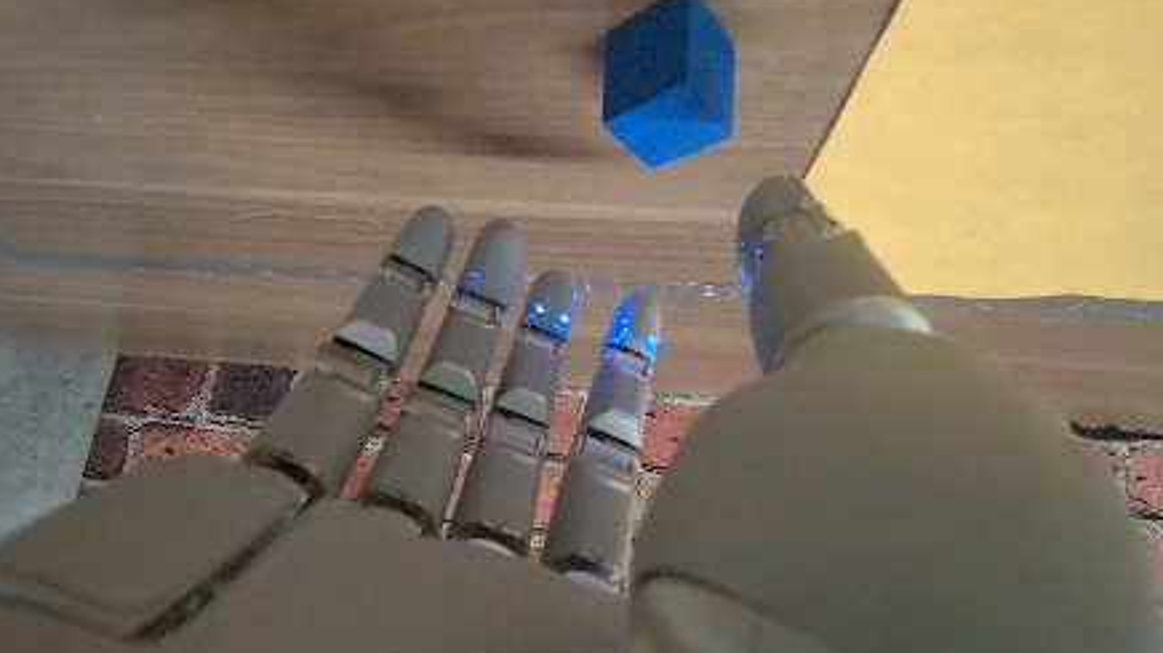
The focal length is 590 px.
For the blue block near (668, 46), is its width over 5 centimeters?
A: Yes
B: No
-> B
